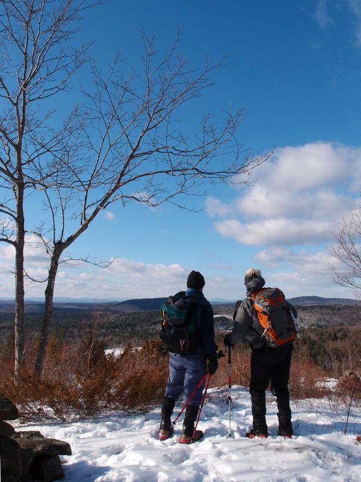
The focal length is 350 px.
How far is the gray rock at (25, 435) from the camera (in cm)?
349.0
